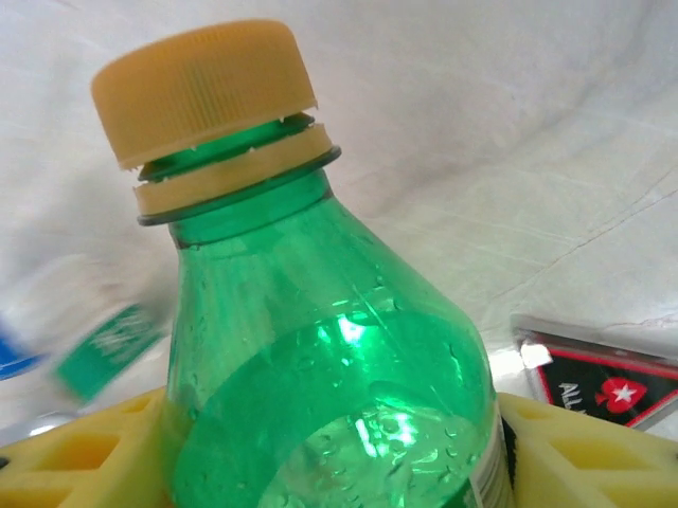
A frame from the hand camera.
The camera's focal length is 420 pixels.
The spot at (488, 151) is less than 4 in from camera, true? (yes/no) no
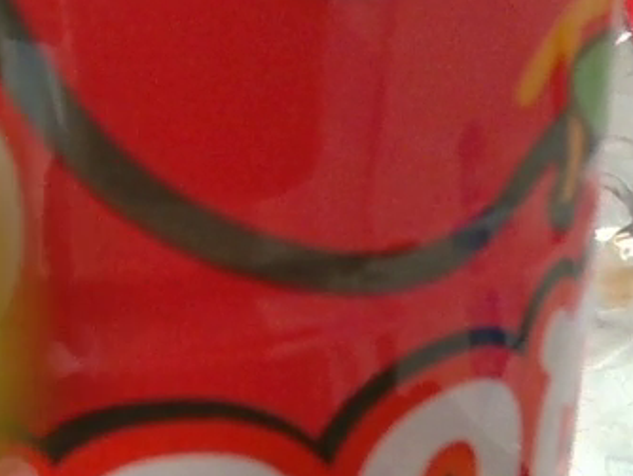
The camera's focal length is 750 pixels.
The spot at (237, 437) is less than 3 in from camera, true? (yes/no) yes
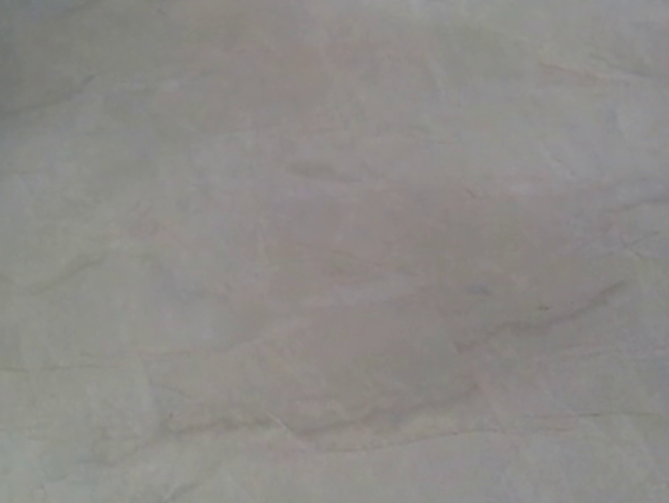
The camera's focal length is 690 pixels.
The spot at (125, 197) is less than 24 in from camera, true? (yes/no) yes
